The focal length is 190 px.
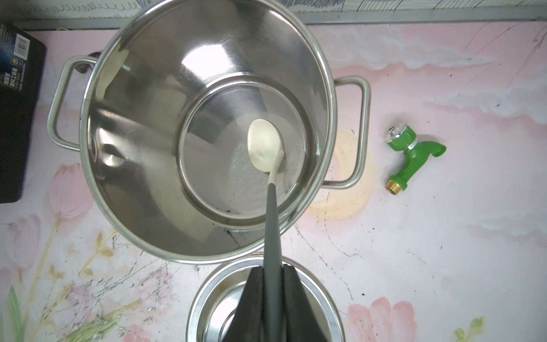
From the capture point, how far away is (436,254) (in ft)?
1.00

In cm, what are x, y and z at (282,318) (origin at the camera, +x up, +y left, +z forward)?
(-5.2, -0.4, 7.0)

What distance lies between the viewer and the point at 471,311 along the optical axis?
0.29 metres

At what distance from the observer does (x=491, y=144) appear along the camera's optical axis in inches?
12.27

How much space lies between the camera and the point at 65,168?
396mm

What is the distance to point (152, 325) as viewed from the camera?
13.56 inches

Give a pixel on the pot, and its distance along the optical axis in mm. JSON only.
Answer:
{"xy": [133, 133], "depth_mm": 260}

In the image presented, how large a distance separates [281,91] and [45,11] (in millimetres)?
579

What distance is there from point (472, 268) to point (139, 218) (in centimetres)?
47.9

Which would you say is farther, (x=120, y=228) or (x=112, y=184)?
(x=112, y=184)

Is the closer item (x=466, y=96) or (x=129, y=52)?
(x=129, y=52)

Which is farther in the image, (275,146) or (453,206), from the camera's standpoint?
(453,206)

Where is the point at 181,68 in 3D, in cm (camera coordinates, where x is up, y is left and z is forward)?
(13.7, 13.3, 28.4)

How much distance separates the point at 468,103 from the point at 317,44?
0.32 meters

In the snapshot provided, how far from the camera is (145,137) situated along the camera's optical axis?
11.07 inches

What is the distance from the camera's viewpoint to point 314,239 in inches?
12.90

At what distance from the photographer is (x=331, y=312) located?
1.020 ft

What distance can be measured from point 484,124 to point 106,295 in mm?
725
